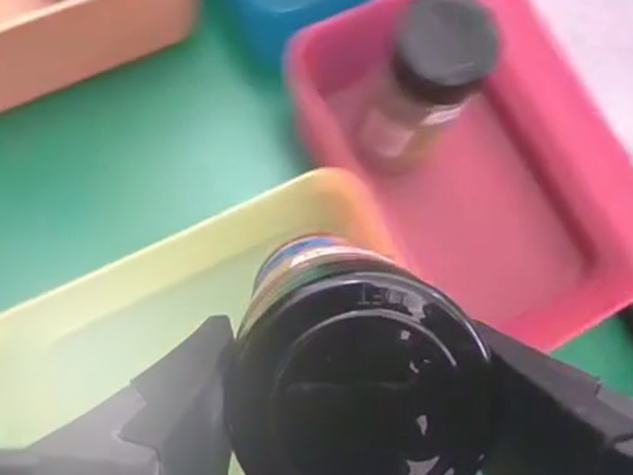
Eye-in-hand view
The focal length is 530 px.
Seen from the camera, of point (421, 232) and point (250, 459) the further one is point (421, 232).
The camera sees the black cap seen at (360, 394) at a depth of 3 in.
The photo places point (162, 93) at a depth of 12 in.
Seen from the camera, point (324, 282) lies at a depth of 3 in.
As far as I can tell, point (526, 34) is 11 in from the camera.
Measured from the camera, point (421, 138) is 10 in away.
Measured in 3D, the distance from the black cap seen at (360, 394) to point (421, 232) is 9 in.
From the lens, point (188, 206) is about 12 in away.
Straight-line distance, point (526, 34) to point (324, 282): 10 in.
